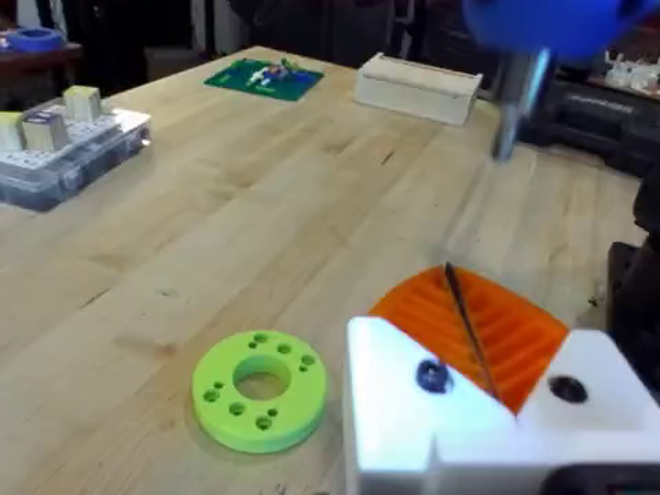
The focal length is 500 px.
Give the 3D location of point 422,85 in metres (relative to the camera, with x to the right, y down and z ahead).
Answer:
(0.156, -0.272, 0.848)

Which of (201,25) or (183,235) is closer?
(183,235)

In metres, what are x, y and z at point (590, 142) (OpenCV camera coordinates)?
(0.402, -0.162, 0.777)

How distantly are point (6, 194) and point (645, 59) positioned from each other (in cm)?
178.4

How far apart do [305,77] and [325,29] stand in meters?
1.13

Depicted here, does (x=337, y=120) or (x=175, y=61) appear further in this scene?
(x=175, y=61)

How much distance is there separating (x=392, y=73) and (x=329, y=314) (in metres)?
0.59

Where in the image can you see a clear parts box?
(58, 178)

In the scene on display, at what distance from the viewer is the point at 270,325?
41.0 cm

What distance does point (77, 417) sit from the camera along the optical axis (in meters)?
0.32

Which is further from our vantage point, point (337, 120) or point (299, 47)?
point (299, 47)

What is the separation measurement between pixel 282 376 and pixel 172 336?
9.9cm

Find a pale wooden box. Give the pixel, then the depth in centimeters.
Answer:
[420,84], 85.1 centimeters

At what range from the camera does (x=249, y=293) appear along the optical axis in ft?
1.45

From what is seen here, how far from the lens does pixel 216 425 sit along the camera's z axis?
0.31 metres

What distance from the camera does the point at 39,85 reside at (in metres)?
2.29

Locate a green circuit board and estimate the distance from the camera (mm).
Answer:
(264, 76), 961 mm

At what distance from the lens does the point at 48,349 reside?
14.43 inches

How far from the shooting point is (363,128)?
79.3 centimetres

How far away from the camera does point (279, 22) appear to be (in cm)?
198.1
